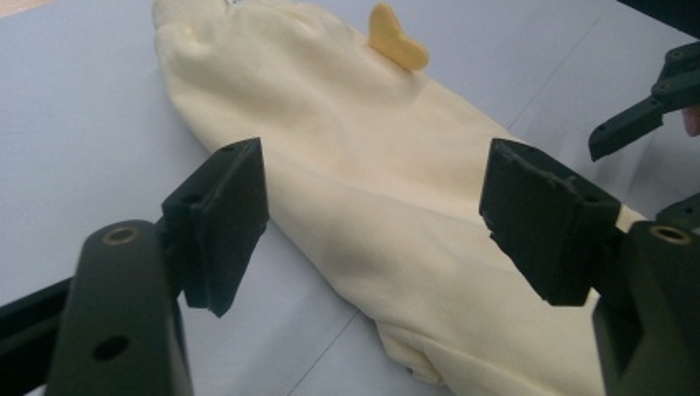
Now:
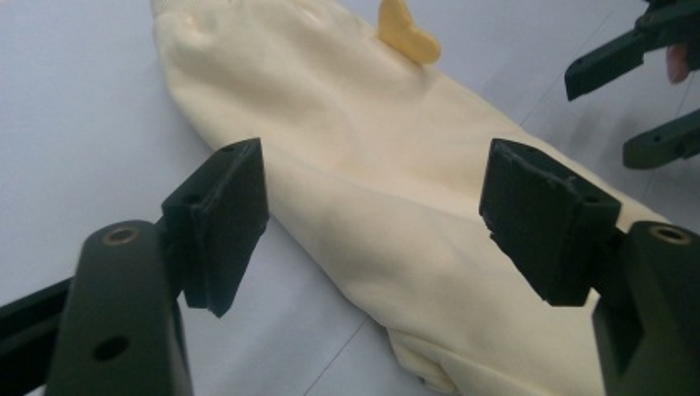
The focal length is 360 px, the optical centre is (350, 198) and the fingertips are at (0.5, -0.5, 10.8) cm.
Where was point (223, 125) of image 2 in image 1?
[221, 130]
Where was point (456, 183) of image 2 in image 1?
[445, 185]
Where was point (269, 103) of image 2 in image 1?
[265, 108]
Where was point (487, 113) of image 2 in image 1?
[475, 116]
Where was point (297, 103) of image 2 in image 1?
[292, 108]
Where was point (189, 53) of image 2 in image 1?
[188, 62]
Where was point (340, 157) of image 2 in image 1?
[334, 160]
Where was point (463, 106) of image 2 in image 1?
[451, 110]
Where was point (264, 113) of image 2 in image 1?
[260, 118]
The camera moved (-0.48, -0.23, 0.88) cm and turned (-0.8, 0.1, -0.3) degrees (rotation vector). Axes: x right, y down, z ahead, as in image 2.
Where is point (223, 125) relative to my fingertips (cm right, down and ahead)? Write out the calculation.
Same point in image 1: (221, 130)
Lens distortion: small
With the camera's turn undone = (221, 130) rotated by (0.8, -0.1, 0.3) degrees = (220, 124)
Shift in x = 220 - 223 = -3 px, too small to triangulate
Depth by eye: about 17.7 cm
Right of the camera = (x - centre x) * depth / focal length = (223 - 350) * 17.7 / 360 = -6.2 cm
Down from the camera = (y - centre y) * depth / focal length = (125 - 198) * 17.7 / 360 = -3.6 cm
From the fingertips = (right, down, depth) - fingertips = (-6.2, -3.6, 17.7) - (0.5, -0.5, 10.8) = (-6.7, -3.1, 6.9) cm
Between the fingers? no
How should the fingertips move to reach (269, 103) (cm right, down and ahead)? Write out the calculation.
Same point in image 1: (265, 108)
Lens distortion: small
With the camera's turn undone = (265, 108) rotated by (0.8, -0.1, 0.3) degrees = (265, 102)
Shift in x = 265 - 269 = -4 px, too small to triangulate
Depth by eye: about 18.4 cm
Right of the camera = (x - centre x) * depth / focal length = (269 - 350) * 18.4 / 360 = -4.1 cm
Down from the camera = (y - centre y) * depth / focal length = (103 - 198) * 18.4 / 360 = -4.9 cm
From the fingertips = (right, down, depth) - fingertips = (-4.1, -4.9, 18.4) - (0.5, -0.5, 10.8) = (-4.6, -4.4, 7.6) cm
Between the fingers? no
